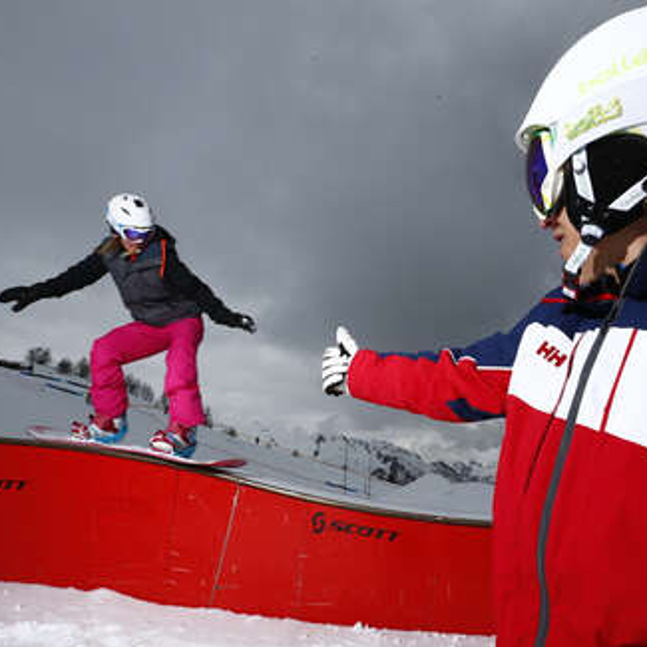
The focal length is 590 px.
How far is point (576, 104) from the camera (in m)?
1.280
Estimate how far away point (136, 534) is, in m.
2.644
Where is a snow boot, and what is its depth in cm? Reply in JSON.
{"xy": [100, 429], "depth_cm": 298.7}
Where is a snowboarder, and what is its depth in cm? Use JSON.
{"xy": [150, 327], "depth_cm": 302.0}
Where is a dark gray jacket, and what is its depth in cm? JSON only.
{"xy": [144, 281], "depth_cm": 298.1}
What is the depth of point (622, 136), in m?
1.232
